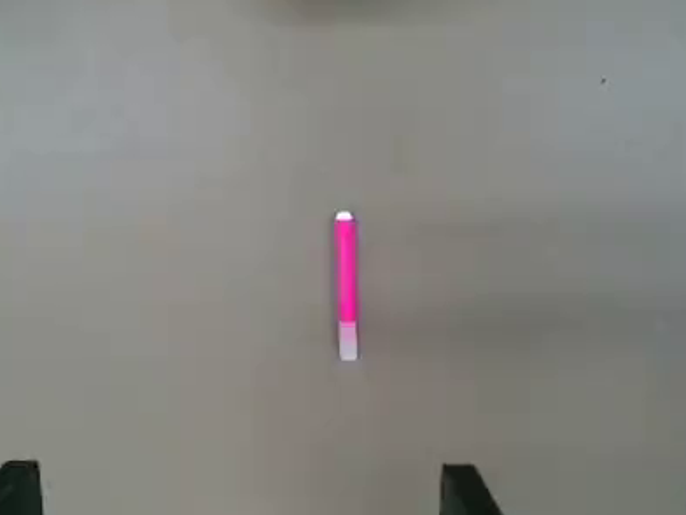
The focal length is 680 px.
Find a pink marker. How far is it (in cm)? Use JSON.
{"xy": [345, 225], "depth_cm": 59.8}
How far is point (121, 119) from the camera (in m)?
0.60
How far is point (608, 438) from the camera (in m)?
0.63
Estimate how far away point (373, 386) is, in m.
0.62
